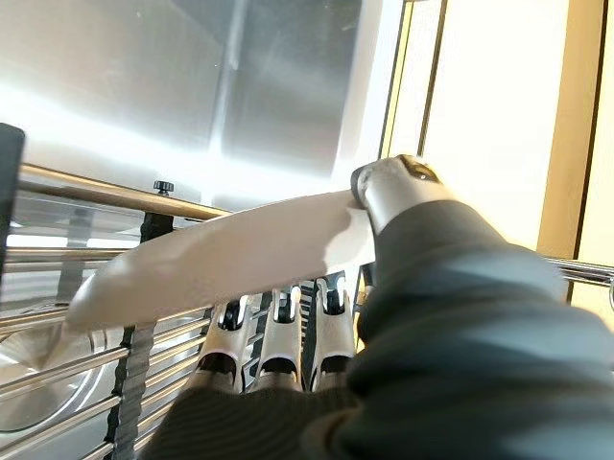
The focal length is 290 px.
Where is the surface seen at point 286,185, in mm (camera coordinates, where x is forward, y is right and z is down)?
(405, -26, -69)

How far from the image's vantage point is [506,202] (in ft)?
1.56

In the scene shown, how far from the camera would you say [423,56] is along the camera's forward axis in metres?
0.54

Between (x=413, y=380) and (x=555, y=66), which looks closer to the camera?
(x=413, y=380)

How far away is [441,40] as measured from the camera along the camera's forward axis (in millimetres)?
528

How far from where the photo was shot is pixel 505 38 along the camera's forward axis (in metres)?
0.49

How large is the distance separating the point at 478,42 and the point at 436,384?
648 mm

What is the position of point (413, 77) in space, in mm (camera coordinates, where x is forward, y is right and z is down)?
(540, 197, -291)

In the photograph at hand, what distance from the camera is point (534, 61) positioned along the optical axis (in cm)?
47.6

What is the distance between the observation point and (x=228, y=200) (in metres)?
0.43

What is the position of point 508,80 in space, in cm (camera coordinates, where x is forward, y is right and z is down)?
(48.7, 33.7, -25.8)

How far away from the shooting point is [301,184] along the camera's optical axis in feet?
1.30

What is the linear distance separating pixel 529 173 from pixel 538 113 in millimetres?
99

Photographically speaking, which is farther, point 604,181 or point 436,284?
point 604,181

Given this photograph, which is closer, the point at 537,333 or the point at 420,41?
the point at 537,333

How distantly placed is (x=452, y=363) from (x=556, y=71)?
2.068 feet

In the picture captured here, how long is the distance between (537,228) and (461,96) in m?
0.25

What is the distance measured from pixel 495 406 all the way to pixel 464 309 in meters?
0.01

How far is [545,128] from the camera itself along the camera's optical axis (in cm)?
46.4

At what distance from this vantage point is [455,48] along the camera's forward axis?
52.0cm

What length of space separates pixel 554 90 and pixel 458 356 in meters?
0.61

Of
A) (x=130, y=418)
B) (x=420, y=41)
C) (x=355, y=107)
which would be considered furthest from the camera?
(x=420, y=41)

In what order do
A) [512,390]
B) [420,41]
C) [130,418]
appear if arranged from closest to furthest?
1. [512,390]
2. [130,418]
3. [420,41]
